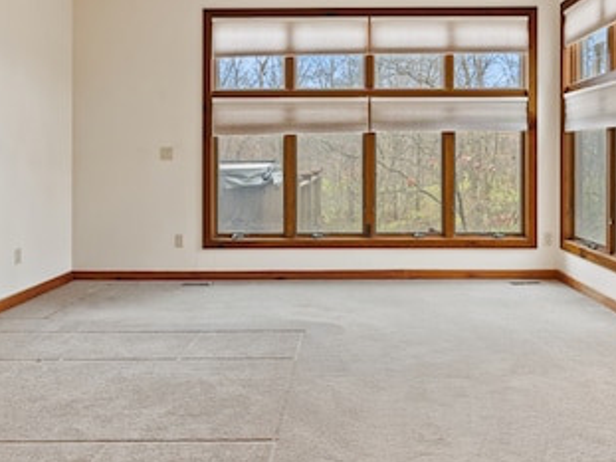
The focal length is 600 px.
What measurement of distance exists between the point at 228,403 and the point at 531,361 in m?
1.69

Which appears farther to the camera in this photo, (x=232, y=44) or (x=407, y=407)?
(x=232, y=44)

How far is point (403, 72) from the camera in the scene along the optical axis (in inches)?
220

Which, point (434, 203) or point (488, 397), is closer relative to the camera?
point (488, 397)

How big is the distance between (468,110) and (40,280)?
414 centimetres

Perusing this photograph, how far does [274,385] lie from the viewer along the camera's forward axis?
3.10 m

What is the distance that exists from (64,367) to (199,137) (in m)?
2.81

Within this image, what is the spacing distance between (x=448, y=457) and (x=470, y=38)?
13.9 feet

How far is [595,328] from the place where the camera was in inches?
157

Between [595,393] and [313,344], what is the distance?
1.60m

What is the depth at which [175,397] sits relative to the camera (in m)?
2.99

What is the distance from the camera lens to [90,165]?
581cm

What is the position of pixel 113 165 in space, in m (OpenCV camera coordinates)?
(-1.84, -0.65, 5.80)

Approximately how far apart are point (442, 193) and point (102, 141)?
131 inches

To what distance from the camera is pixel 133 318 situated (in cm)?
447

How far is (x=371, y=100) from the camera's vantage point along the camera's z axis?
5.59 metres

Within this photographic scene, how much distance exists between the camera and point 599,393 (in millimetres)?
2909

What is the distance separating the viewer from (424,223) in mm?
5788

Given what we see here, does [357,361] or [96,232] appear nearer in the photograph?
[357,361]

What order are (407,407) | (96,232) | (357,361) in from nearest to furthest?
(407,407)
(357,361)
(96,232)

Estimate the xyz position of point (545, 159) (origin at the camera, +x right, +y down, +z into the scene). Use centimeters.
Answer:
(227, -69, 552)

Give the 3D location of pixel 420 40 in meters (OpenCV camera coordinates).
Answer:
(1.08, -1.82, 5.48)

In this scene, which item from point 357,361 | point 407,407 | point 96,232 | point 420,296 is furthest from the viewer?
point 96,232
